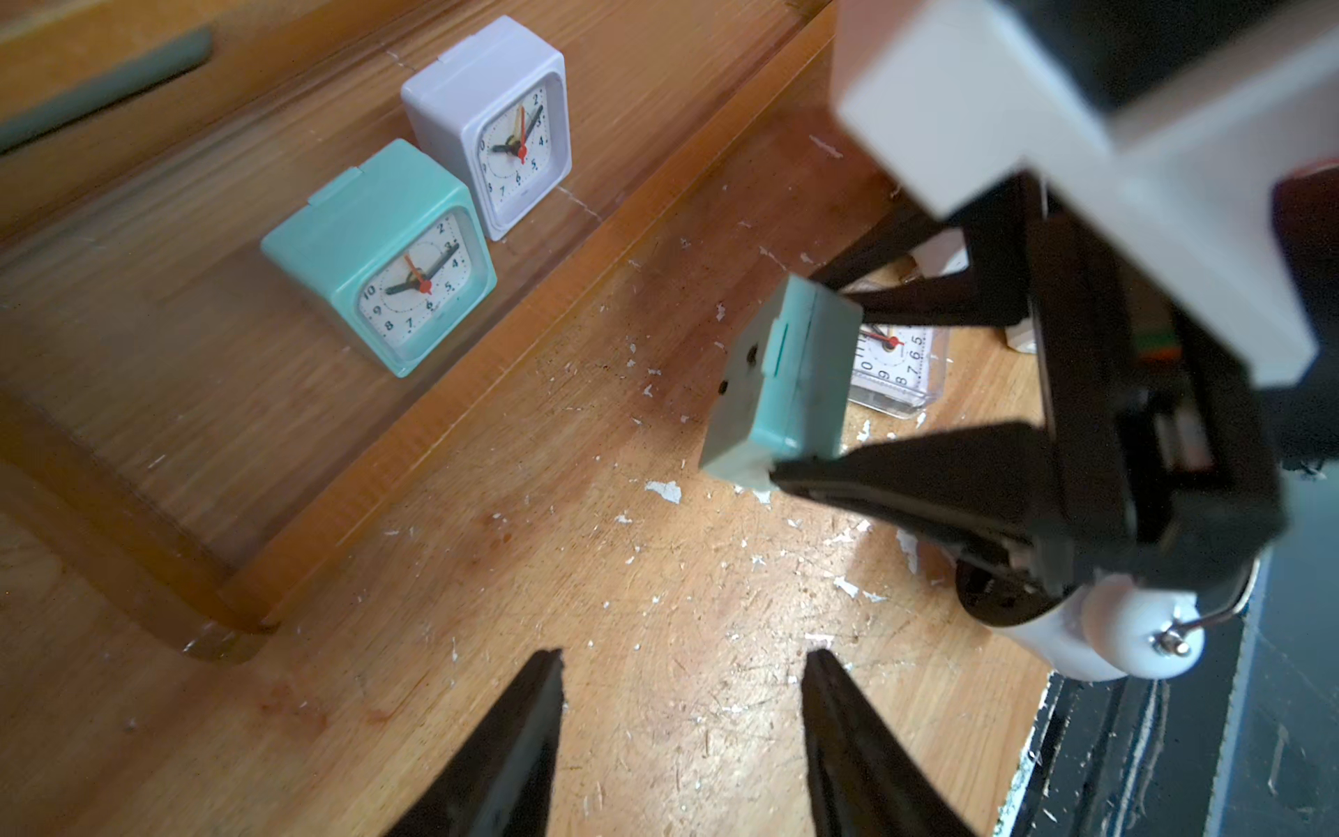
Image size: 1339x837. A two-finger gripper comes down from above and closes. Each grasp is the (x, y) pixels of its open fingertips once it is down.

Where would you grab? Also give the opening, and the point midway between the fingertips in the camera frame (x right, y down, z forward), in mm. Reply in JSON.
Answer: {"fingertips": [[315, 347], [483, 216]], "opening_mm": 78, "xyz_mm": [-105, -47, 181]}

